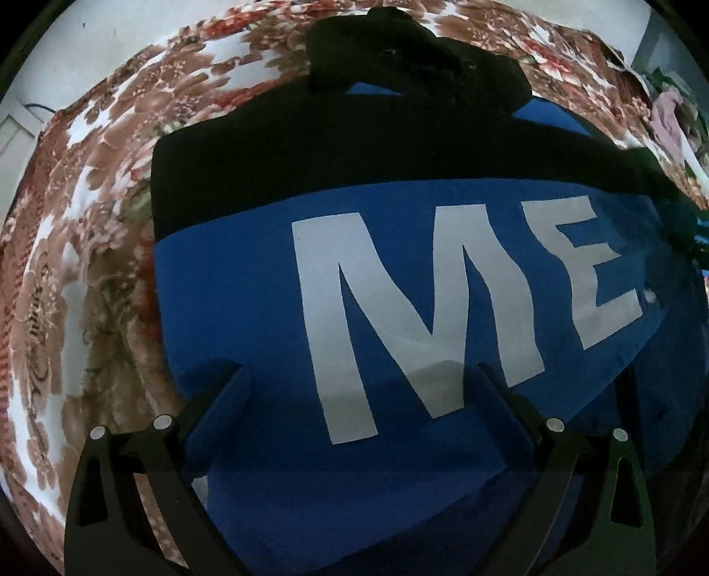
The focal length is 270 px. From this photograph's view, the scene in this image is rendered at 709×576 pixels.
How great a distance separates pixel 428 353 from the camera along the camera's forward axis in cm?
11.0

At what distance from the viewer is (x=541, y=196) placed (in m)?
0.15

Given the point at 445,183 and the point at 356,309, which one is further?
the point at 445,183

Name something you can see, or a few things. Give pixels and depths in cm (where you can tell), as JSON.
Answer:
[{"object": "black band", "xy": [355, 151]}, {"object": "pale wall", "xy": [111, 49]}, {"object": "large blue garment", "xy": [248, 288], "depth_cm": 11.2}, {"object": "floral bedspread", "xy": [89, 248]}, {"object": "pink garment", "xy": [669, 120]}]

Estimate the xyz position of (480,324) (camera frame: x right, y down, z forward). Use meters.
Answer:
(0.055, 0.014, 0.115)

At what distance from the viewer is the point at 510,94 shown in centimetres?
18.5

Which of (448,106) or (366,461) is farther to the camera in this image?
(448,106)

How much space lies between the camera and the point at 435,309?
117mm

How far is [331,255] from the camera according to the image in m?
0.12

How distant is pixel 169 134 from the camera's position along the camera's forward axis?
13.3 centimetres

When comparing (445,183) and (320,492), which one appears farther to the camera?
(445,183)

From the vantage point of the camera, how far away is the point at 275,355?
4.14 inches

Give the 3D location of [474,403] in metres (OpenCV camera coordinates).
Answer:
(0.047, 0.046, 0.099)

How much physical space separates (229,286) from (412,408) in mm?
94

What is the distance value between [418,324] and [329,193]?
0.251ft

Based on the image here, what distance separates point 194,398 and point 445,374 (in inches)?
3.85

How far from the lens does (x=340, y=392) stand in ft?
0.34

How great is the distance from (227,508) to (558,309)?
0.613 feet
